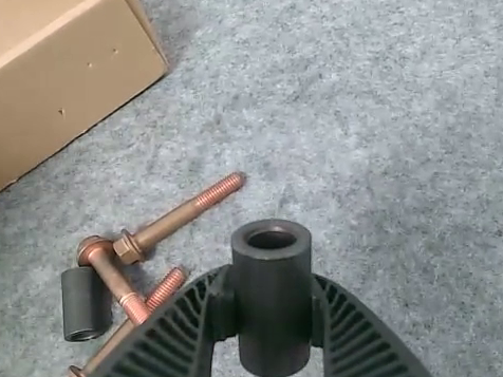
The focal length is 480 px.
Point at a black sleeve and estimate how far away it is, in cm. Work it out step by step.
Location: (272, 323)
Opposite edges: (236, 299), (311, 297)
Apparent size = sqrt((311 - 236)**2 + (299 - 297)**2) = 75 px
Real size ~ 1.9 cm
Distance = focal length * real size / apparent size = 480 * 1.9 / 75 = 12.2 cm
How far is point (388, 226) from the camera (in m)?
0.242
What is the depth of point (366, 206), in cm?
24.9
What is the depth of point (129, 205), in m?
0.274
